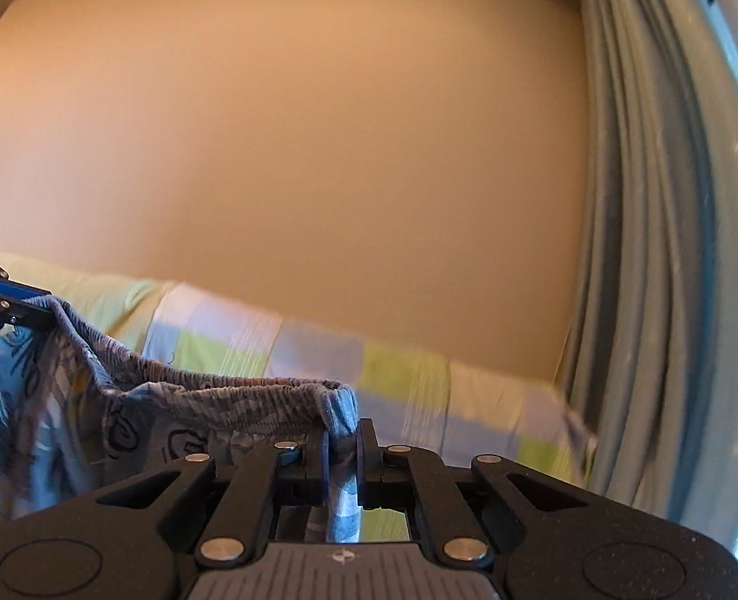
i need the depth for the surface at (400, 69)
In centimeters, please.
Estimated at 110.1 centimeters.

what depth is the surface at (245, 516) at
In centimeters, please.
The surface at (245, 516) sits about 6.2 centimeters away.

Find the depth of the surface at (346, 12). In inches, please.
Approximately 44.3 inches.

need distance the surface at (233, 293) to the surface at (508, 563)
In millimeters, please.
About 1015 millimeters, straight-line.

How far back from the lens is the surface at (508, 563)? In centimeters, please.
Maybe 5.1 centimeters.

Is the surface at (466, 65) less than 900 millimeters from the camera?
No

